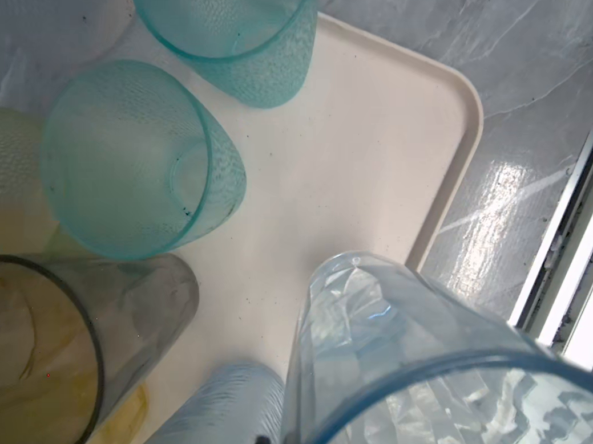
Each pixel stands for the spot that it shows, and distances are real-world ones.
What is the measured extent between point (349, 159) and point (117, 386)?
189 mm

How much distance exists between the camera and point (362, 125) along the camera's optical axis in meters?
0.265

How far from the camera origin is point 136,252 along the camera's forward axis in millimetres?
165

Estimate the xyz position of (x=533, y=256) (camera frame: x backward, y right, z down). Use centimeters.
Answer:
(-26.1, 15.7, 2.2)

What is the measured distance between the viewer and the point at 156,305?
198mm

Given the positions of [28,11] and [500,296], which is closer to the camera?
[500,296]

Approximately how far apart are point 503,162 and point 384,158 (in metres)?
0.077

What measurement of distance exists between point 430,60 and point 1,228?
0.260 m

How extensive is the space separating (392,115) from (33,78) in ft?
0.884

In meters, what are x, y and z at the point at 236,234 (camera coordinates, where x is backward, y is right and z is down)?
(-0.276, -0.044, 0.009)

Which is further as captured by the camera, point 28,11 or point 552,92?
point 28,11

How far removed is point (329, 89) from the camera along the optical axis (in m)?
0.267

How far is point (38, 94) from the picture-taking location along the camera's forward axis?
0.293 m

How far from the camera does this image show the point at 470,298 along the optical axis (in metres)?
0.264

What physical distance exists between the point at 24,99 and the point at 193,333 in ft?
0.699

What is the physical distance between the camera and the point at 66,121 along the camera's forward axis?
6.78 inches

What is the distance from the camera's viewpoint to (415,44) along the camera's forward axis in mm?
265

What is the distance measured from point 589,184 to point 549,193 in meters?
0.026

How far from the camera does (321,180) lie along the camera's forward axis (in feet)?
0.883

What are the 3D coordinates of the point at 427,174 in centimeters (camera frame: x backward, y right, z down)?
(-26.2, 8.7, -2.9)
